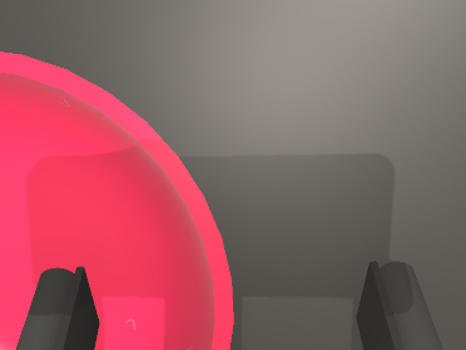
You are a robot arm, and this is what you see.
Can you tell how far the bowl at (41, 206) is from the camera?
Depth: 10.3cm.
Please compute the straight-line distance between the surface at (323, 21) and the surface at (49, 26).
About 5.1cm, straight-line.
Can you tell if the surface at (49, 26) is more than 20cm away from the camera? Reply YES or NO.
NO
